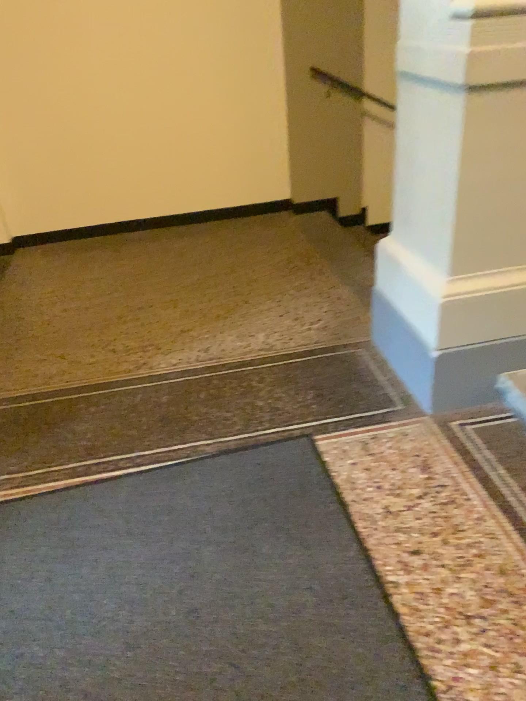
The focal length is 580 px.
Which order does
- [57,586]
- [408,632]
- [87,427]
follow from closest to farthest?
[408,632] → [57,586] → [87,427]

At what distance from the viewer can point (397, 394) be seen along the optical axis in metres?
2.40

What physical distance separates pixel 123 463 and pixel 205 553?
57 cm

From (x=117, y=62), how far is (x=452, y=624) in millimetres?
3898

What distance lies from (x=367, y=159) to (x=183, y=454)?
321cm

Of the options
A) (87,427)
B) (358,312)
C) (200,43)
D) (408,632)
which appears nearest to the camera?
(408,632)

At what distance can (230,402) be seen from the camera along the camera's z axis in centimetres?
247

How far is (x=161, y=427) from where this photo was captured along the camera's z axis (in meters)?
2.36

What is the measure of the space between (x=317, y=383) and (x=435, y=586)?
107 cm

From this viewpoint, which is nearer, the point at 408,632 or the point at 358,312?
the point at 408,632

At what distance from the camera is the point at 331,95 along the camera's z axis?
4.21 metres

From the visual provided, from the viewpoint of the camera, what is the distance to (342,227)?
4250mm

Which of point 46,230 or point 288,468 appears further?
point 46,230

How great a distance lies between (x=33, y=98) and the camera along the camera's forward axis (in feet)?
13.1

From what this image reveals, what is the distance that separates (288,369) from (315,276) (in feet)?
3.38

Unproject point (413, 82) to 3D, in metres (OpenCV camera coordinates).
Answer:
(0.56, -0.97, 2.16)

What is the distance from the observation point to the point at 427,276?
2.21 metres

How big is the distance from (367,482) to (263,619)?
0.61 m

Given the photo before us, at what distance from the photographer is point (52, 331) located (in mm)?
3205

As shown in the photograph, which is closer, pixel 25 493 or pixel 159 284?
pixel 25 493

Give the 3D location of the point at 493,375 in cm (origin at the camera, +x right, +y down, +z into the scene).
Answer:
(89, 12, 226)

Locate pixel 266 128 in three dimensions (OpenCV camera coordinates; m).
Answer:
(0.03, -1.61, 4.38)

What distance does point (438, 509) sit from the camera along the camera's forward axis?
6.09 ft
